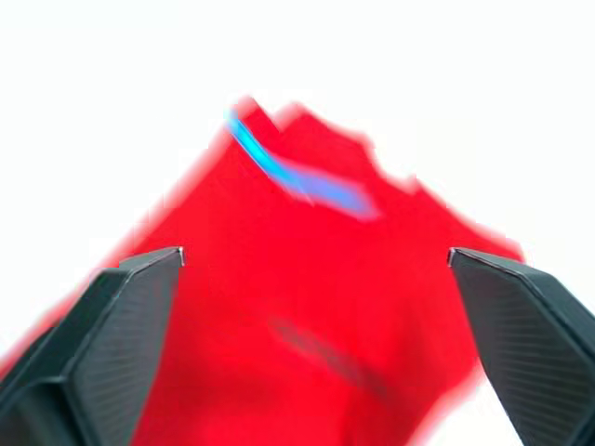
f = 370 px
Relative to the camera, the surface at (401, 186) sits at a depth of 9 inches.
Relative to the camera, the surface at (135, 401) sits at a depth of 3 inches.
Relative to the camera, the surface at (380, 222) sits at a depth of 8 inches.
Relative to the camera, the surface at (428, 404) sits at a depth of 6 inches.
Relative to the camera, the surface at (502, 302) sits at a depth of 3 inches.
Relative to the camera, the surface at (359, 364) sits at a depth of 6 inches.
